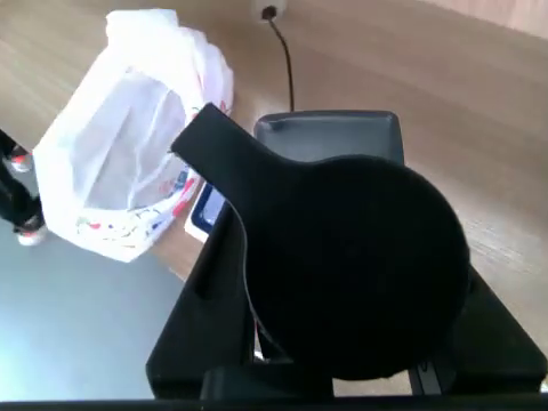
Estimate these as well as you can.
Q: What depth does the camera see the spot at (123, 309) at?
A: Somewhere near 137.2 cm.
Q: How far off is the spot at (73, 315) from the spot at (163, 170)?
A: I'd say 117.3 cm.
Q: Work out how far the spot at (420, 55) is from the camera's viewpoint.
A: 47.2 cm, roughly.
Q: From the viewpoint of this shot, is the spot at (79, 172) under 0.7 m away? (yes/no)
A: Yes.
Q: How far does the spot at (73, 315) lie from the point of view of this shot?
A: It's 143.6 cm away.
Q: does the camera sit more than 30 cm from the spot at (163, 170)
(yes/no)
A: Yes.
